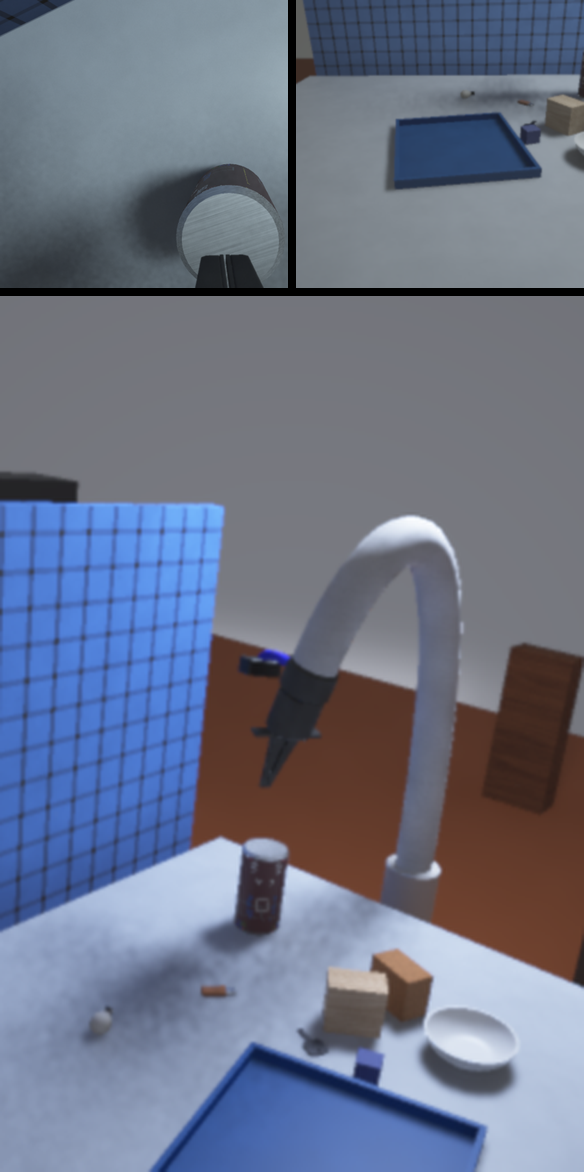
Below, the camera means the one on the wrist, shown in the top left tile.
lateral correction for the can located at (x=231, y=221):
right
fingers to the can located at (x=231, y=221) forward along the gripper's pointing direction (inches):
3.1
